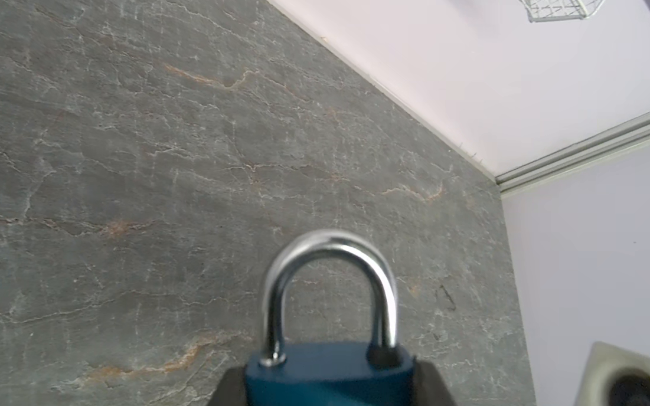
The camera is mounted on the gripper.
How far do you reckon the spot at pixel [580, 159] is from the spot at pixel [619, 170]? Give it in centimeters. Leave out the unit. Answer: 6.7
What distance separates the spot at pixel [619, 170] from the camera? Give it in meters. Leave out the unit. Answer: 0.745
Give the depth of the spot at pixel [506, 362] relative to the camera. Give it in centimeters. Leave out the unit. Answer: 66.1
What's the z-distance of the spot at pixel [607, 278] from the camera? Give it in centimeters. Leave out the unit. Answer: 69.3
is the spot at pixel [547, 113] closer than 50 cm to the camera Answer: no
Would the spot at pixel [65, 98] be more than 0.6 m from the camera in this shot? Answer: no
